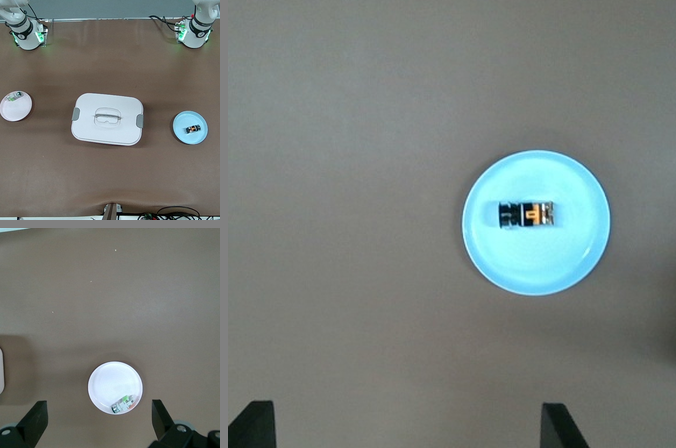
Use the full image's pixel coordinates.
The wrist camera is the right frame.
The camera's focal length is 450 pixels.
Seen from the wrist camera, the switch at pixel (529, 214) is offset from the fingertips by 12.5cm to the right.
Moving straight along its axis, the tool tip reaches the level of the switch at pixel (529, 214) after 40.2cm.
